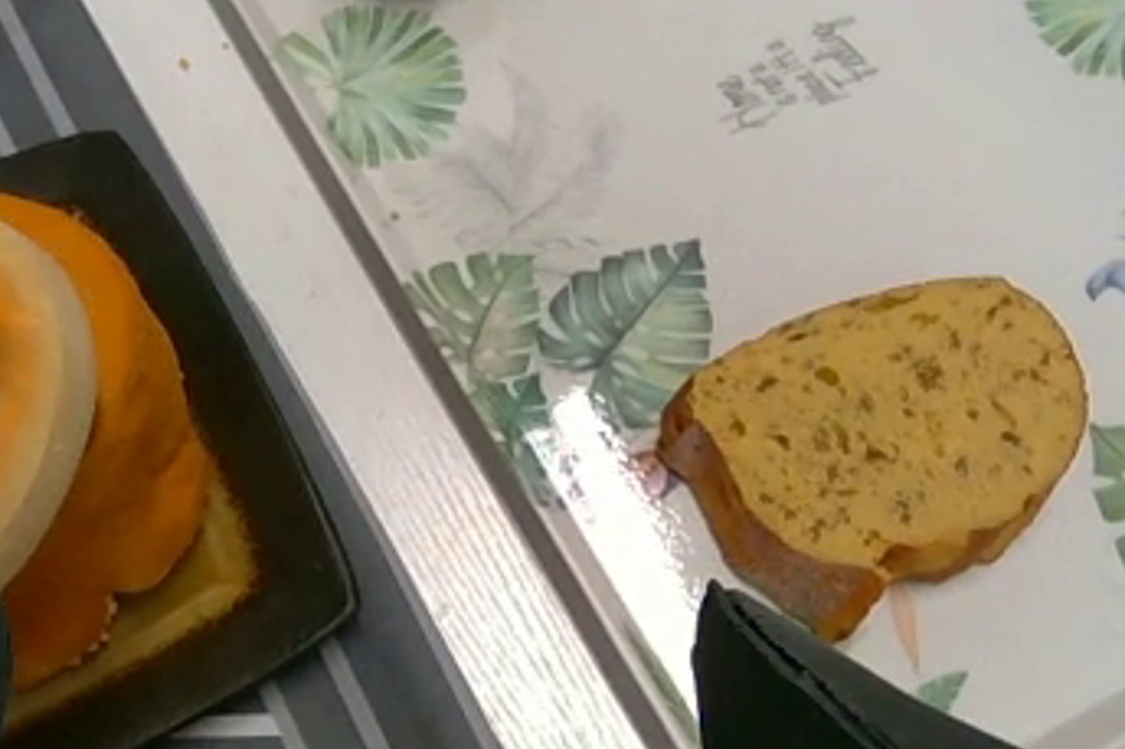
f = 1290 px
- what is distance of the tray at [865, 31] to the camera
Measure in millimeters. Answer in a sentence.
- It's about 446 mm away.
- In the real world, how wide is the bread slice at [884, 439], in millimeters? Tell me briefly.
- Approximately 117 mm.
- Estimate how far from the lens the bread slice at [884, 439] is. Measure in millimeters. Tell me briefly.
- 365 mm from the camera.
